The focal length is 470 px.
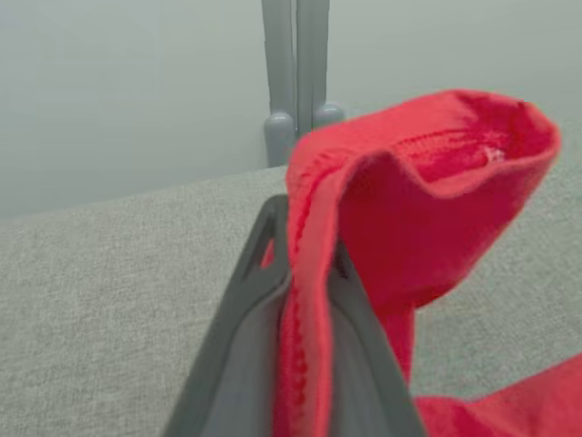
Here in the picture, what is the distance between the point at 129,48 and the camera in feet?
1.604

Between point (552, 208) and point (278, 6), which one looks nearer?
point (552, 208)

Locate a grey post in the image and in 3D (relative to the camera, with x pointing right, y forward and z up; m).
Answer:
[294, 1], at (0.004, 0.497, 0.242)

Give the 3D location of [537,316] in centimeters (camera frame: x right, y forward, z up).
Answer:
(11.3, 21.5, -4.4)

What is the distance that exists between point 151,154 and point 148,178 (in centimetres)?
3.9

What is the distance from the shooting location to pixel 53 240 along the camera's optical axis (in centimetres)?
27.0

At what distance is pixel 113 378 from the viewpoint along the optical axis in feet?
0.659

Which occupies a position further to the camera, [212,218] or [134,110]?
[134,110]

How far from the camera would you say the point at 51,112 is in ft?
1.703

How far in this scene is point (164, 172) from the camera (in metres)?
0.613

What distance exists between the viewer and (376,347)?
0.222ft

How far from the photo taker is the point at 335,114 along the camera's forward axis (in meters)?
0.604

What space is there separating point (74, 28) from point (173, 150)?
187mm

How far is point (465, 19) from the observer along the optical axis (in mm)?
555

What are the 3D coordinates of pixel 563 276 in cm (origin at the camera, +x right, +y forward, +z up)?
(13.4, 23.1, -2.8)

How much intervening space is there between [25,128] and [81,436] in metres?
0.453

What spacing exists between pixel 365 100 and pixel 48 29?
0.384 m

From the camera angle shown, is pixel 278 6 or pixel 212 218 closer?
pixel 212 218
